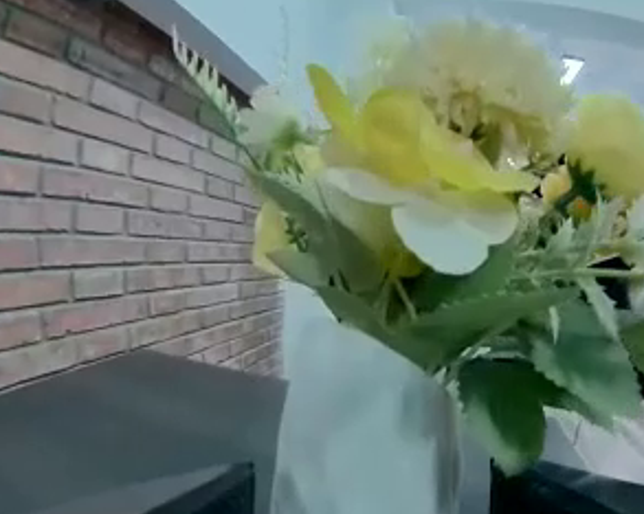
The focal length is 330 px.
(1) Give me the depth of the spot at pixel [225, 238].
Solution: 98.5 centimetres
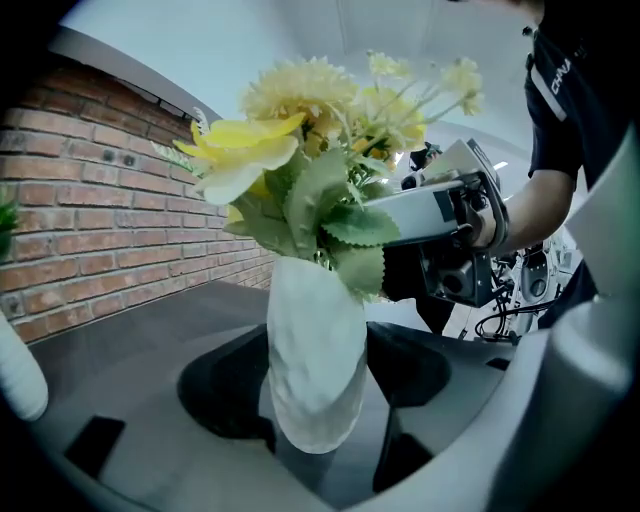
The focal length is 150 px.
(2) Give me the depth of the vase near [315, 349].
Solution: 6.4 centimetres
